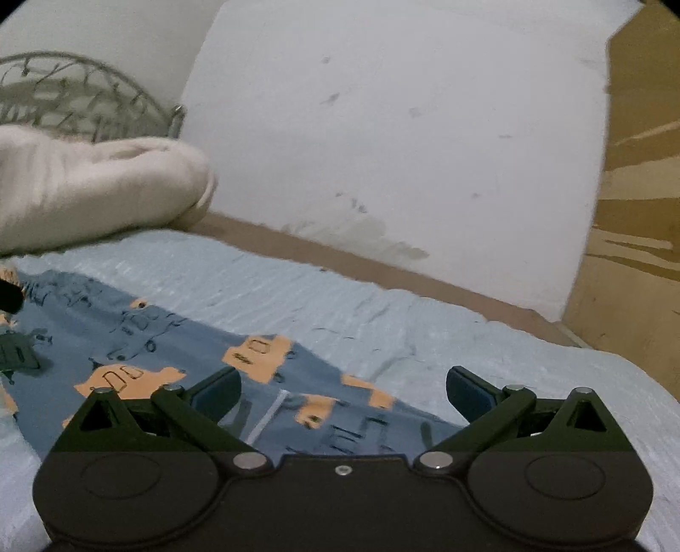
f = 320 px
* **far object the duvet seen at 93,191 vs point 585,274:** Point 585,274
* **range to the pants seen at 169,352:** 208mm
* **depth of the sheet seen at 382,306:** 506mm
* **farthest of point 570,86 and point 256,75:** Point 256,75
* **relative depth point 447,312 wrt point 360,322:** 117mm
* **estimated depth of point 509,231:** 1275mm
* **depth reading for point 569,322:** 1189mm
